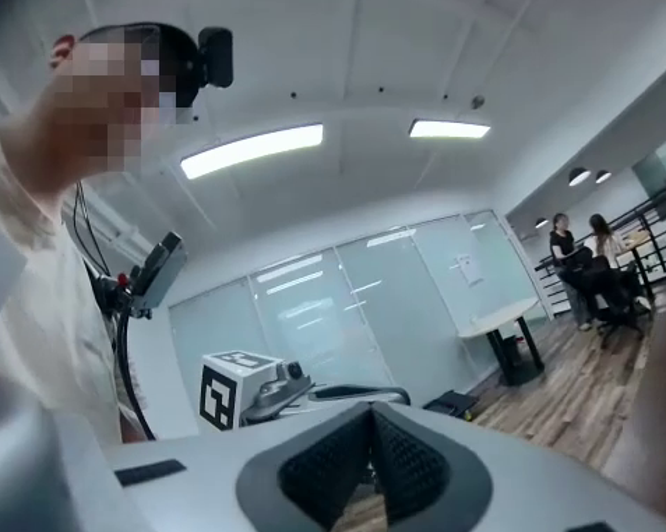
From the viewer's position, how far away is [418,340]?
2322 millimetres

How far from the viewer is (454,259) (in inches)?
112.40

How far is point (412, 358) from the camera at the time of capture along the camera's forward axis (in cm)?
222.3

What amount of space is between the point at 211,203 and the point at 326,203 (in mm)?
1600

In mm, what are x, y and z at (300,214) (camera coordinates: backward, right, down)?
(-3004, -453, -723)

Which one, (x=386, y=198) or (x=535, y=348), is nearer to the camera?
(x=535, y=348)

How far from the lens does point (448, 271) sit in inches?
108.53

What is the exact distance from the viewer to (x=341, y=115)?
246.3 cm

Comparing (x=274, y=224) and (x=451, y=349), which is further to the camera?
(x=274, y=224)

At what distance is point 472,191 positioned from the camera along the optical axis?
11.659 feet

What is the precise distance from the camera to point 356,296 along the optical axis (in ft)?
8.325

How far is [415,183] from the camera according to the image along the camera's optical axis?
343.7cm

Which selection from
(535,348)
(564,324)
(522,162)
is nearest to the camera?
(535,348)

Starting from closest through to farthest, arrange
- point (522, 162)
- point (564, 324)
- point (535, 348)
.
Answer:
point (535, 348)
point (564, 324)
point (522, 162)

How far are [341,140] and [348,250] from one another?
1.509 metres

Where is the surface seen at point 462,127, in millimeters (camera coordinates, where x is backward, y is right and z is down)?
(-2105, 1482, -1760)

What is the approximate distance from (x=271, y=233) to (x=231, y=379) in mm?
2827

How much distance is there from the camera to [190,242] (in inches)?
108.81

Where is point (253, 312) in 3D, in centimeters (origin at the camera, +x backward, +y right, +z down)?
(-242.3, -94.2, 51.7)

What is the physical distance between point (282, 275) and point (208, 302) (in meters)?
0.971

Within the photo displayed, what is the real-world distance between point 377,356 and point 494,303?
80.41 inches

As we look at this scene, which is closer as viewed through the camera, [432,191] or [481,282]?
[481,282]

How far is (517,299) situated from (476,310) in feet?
3.258
